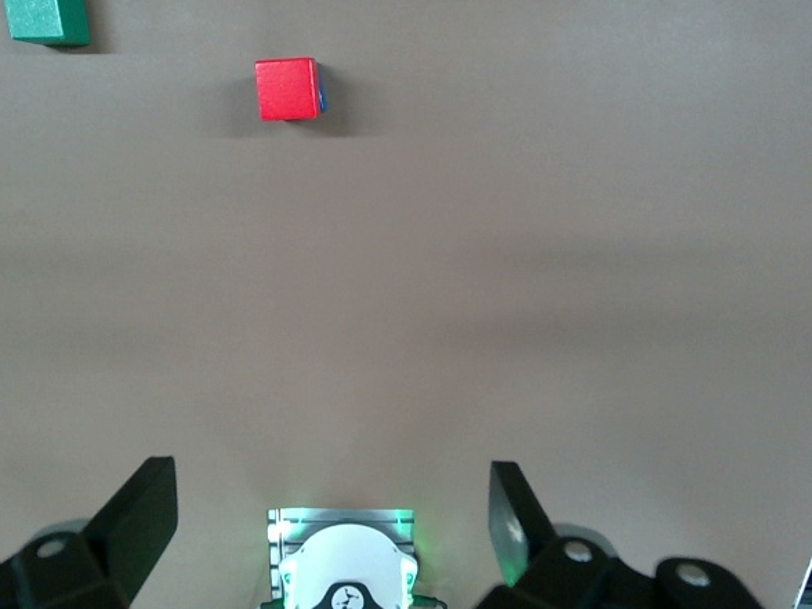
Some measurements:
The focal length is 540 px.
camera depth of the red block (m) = 0.459
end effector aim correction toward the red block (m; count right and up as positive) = [-0.059, 0.193]
